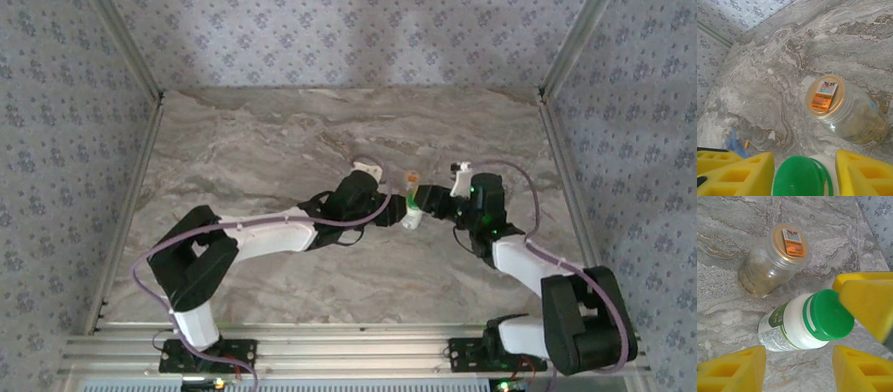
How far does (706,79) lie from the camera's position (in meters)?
0.772

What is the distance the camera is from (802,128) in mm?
258

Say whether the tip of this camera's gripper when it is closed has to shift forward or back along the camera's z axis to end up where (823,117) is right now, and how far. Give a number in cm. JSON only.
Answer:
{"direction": "forward", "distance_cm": 2.8}

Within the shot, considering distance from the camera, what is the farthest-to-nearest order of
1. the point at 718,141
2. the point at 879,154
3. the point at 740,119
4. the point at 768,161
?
the point at 718,141 > the point at 740,119 > the point at 879,154 > the point at 768,161

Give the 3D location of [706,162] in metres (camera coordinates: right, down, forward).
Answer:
(-0.077, 0.056, 0.143)

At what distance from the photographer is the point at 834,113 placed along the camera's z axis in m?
0.116

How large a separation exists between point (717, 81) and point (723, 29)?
0.252m

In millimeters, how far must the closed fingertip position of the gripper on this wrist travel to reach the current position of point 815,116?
41

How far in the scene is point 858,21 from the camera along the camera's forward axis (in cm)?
26.8

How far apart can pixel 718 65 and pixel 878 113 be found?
0.830 metres

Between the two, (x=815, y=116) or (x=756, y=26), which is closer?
(x=815, y=116)

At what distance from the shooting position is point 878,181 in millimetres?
57

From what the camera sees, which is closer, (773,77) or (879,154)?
(879,154)

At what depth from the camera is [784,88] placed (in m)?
0.337

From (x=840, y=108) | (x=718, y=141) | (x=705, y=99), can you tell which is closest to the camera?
(x=840, y=108)

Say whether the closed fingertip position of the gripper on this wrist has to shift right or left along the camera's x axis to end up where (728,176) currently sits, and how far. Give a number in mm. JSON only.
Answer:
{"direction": "left", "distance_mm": 35}

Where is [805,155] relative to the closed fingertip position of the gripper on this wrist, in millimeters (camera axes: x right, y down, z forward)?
(9, 49, 140)

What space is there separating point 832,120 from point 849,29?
0.217 metres

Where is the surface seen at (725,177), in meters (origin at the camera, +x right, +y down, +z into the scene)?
(-0.030, 0.034, 0.069)

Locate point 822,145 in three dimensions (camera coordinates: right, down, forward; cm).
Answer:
(3.8, 6.6, 22.0)

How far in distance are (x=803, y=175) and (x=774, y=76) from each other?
0.311m

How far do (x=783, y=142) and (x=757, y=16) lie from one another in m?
0.541

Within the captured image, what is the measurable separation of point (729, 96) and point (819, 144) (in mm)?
408

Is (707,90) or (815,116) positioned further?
(707,90)

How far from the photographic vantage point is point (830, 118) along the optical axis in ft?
0.397

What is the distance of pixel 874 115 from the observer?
13.8 cm

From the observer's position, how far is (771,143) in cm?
29.7
